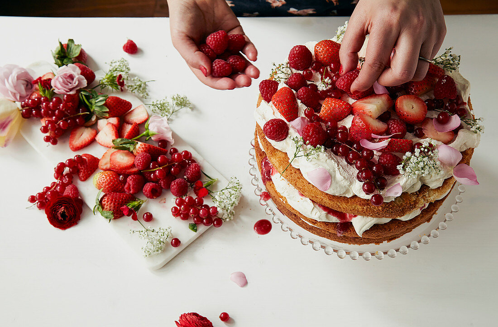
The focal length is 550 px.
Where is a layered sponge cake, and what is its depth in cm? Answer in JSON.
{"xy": [362, 145], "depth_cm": 49.0}
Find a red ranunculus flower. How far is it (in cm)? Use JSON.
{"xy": [64, 212], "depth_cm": 58.3}
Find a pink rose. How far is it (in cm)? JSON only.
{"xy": [68, 80], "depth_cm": 64.3}
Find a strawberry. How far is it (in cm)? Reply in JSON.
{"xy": [372, 104], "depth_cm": 50.0}
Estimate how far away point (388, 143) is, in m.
0.490
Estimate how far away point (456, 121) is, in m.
0.501
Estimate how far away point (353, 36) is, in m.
0.475
